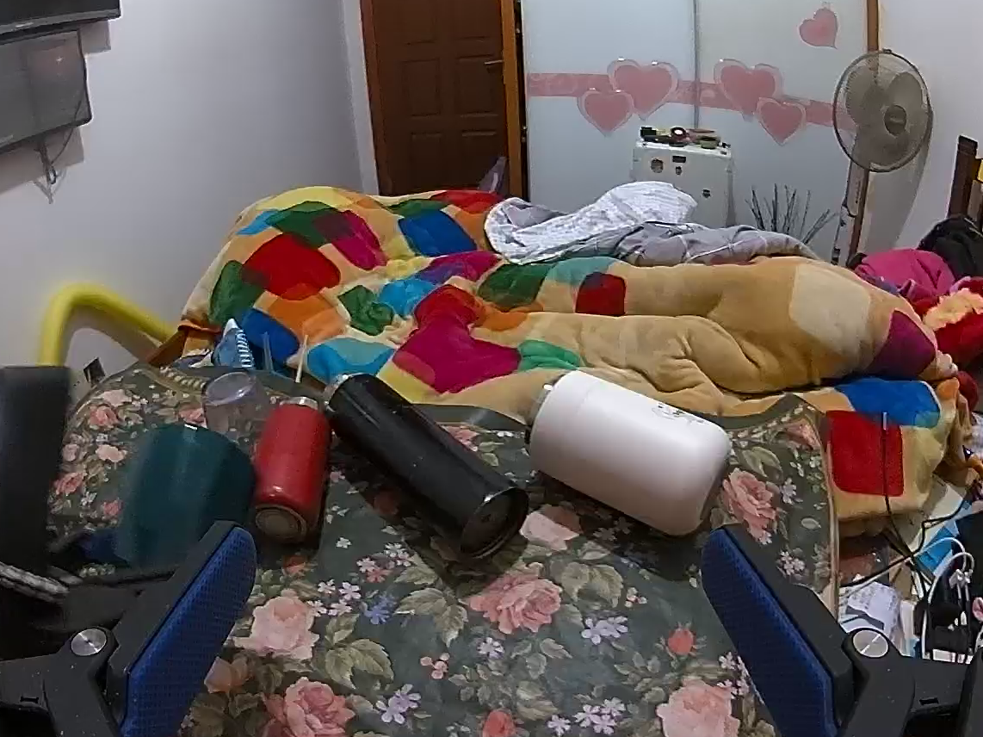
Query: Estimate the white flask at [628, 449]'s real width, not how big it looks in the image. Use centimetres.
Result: My estimate is 8.1 cm.
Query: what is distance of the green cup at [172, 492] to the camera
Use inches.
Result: Close to 8.7 in.
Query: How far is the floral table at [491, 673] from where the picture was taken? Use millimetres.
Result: I'd say 291 mm.
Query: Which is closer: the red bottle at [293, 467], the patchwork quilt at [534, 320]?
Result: The red bottle is closer to the camera.
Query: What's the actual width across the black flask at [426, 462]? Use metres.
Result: 0.051 m or so.
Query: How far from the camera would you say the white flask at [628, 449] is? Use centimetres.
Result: It's 34.2 cm away.
